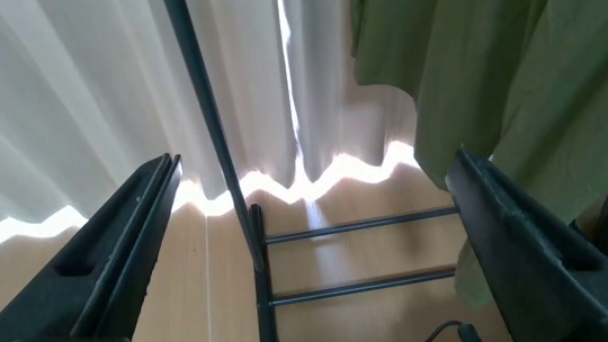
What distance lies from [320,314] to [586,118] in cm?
65.4

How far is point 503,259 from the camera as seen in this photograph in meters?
0.125

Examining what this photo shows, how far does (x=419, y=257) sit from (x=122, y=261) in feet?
2.857

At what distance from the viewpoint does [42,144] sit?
808 mm

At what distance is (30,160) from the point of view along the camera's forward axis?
818 mm

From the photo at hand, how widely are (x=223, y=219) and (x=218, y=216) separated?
0.059 feet

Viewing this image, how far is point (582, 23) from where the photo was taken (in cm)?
28.4

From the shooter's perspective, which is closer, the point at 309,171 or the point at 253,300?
the point at 253,300

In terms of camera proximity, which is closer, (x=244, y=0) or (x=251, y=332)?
(x=244, y=0)

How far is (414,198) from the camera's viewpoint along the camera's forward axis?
100.1 centimetres

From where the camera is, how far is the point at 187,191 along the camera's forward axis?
3.423 feet

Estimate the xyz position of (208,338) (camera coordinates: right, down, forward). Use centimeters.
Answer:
(-21.5, 37.4, 80.6)

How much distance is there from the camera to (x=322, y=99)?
837 mm

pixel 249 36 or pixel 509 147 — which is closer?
pixel 509 147

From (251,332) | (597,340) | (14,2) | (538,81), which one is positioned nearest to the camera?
(597,340)

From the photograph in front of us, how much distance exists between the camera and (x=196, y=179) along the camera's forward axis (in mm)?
990

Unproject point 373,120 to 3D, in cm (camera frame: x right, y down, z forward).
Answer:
(16.9, -12.7, 93.6)

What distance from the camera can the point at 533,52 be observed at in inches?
13.17

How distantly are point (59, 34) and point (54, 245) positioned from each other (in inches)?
25.35

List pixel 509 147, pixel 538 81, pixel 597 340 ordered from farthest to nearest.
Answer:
pixel 509 147 > pixel 538 81 > pixel 597 340

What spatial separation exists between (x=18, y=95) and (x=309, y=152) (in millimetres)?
643

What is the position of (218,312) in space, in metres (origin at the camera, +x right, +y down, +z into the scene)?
(-0.200, 0.328, 0.841)

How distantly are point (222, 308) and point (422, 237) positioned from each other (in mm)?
514
